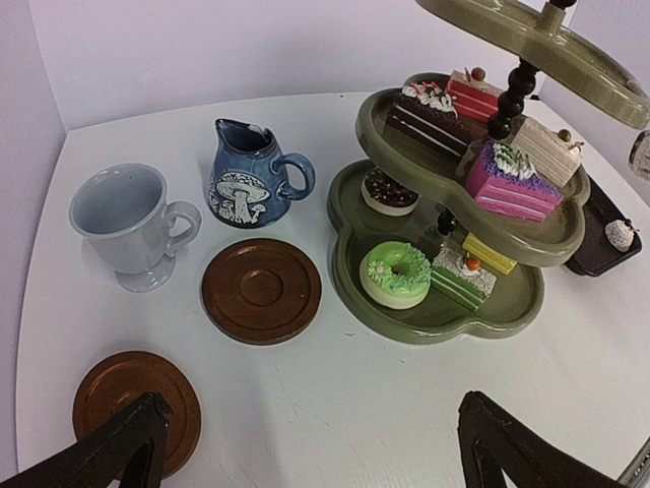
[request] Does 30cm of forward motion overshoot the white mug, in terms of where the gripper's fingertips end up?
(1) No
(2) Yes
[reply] 2
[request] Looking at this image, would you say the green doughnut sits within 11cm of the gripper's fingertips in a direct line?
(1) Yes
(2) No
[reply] 2
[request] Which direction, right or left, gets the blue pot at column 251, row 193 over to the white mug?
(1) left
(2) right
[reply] 1
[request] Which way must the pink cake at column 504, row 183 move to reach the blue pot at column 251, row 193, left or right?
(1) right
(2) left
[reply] 2
